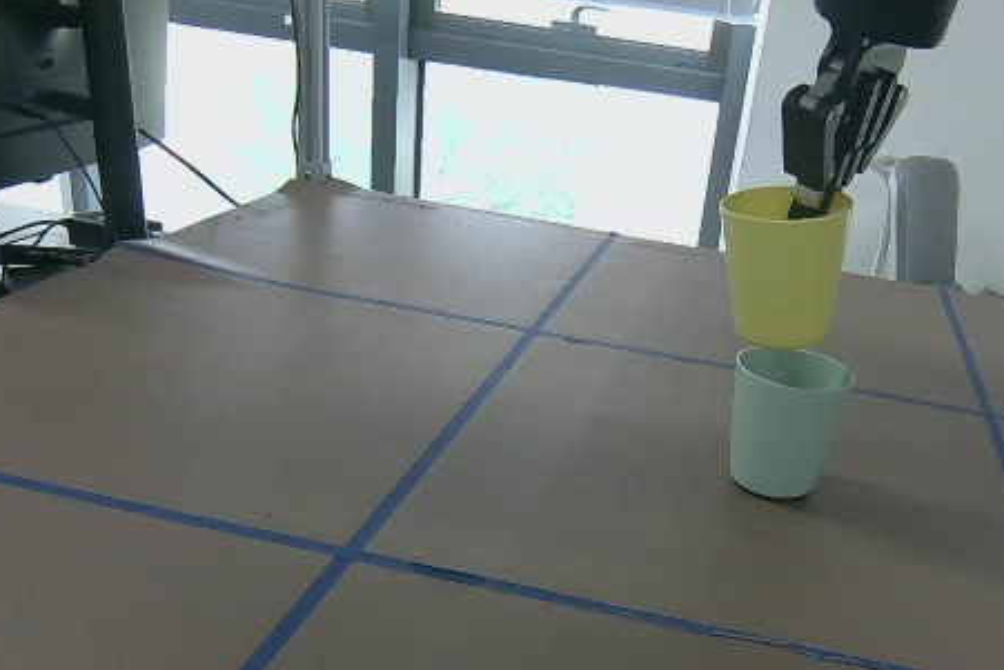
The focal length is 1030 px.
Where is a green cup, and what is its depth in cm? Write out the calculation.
Location: (789, 421)
Edge pixels: (730, 421), (839, 428)
Size in pixels = √((839 − 730)² + (428 − 421)²) = 109 px
Physical size ≈ 7.0 cm
Distance = focal length × physical size / size in pixels = 1030 × 7.0 / 109 = 66.1 cm
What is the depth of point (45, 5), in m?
0.921
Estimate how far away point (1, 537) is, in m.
0.530
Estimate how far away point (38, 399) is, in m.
0.670
